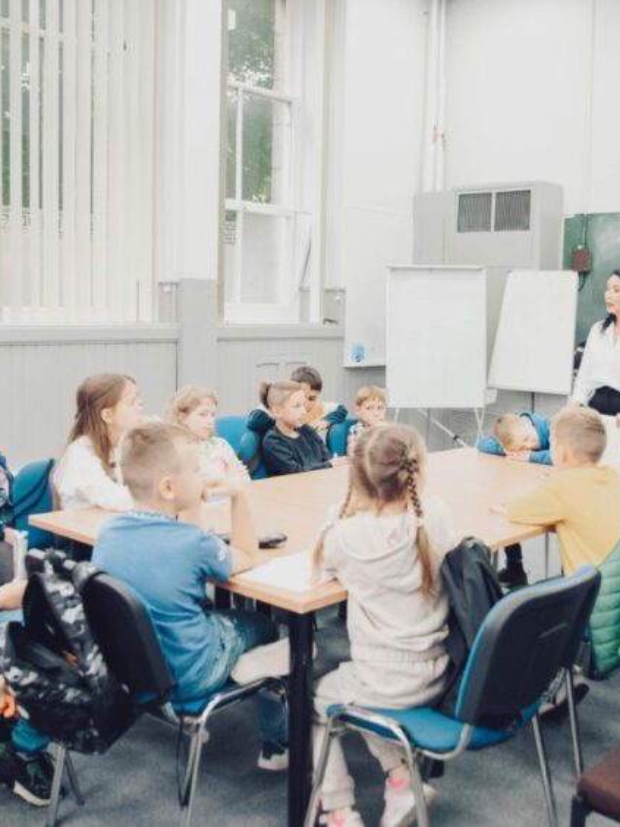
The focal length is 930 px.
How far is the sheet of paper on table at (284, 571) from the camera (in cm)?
222.9
